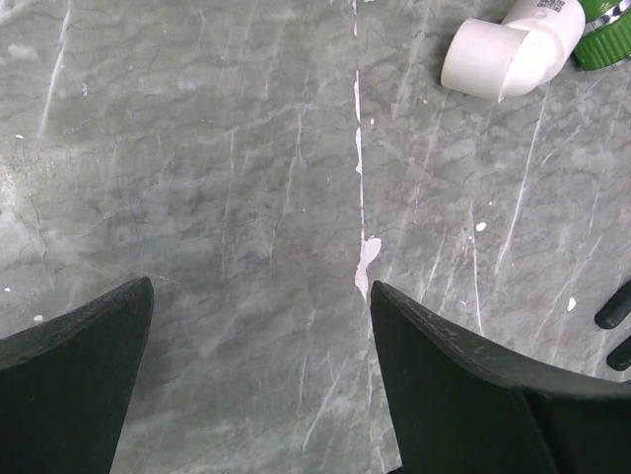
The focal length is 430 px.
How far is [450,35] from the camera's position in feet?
0.788

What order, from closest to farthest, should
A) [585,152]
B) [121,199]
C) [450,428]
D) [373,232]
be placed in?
[450,428] < [121,199] < [373,232] < [585,152]

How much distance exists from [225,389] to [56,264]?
91 mm

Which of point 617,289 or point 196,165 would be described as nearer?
point 196,165

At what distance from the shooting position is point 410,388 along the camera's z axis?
0.111m

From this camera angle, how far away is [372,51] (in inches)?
8.54

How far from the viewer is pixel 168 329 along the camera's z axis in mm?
178

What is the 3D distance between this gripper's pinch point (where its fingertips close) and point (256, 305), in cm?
5.1

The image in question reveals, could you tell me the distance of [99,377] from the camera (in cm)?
9.8

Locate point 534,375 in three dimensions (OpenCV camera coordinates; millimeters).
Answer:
(38, 24, 76)

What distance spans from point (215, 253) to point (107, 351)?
85 mm

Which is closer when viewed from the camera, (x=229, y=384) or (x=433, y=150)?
(x=229, y=384)

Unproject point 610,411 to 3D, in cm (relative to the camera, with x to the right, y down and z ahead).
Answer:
(3.2, 1.9, 4.9)

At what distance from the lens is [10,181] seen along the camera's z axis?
5.74 inches

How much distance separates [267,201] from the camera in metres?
0.195

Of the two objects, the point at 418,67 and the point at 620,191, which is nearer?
the point at 418,67

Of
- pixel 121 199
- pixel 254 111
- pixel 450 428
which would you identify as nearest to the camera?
pixel 450 428

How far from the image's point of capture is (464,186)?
25.4cm

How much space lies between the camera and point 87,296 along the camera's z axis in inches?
6.35

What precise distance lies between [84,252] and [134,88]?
68 mm

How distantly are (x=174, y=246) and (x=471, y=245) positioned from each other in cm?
17.3

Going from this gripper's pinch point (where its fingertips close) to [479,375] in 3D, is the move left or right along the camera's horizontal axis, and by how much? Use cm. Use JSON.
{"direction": "right", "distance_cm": 4.8}

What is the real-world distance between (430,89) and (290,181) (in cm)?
9.8

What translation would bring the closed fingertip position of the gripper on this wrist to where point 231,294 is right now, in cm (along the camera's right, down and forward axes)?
(-1.9, 0.8, 4.2)

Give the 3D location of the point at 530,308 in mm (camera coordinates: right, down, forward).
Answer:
(140, 47, 290)

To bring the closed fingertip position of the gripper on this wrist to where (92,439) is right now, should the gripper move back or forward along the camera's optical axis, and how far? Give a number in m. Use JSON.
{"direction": "back", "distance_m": 0.053}

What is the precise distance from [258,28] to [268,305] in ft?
0.412
